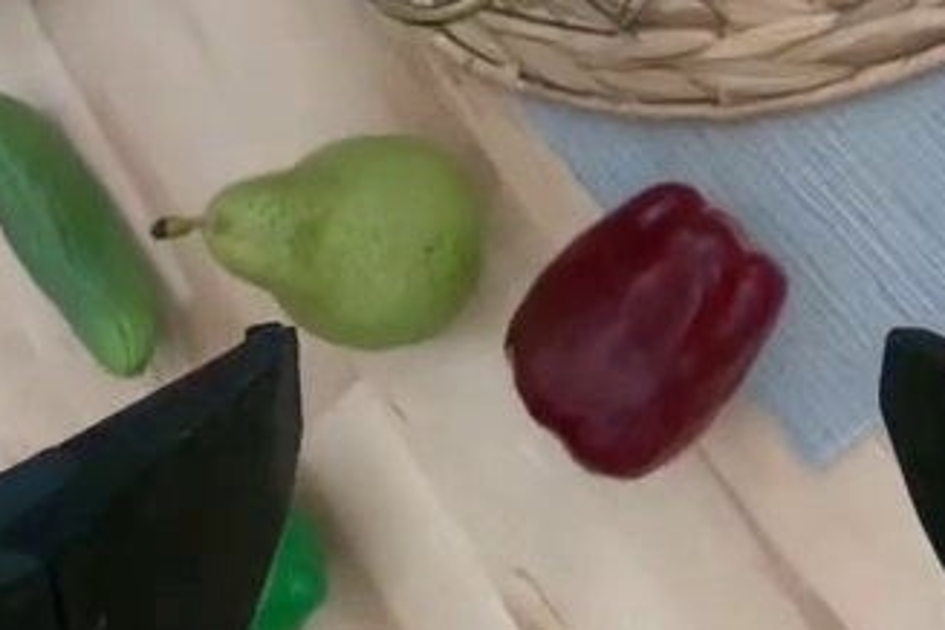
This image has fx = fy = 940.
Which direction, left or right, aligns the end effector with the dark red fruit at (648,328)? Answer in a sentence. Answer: The dark red fruit at (648,328) is positioned to the gripper's right.
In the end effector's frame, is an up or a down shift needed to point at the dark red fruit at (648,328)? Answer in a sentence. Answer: For pointing at the dark red fruit at (648,328), the required vertical shift in the gripper's frame is down.
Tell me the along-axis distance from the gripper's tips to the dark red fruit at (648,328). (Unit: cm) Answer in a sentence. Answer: The dark red fruit at (648,328) lies ahead of the gripper tips, along the gripper axis, by 13.4 centimeters.
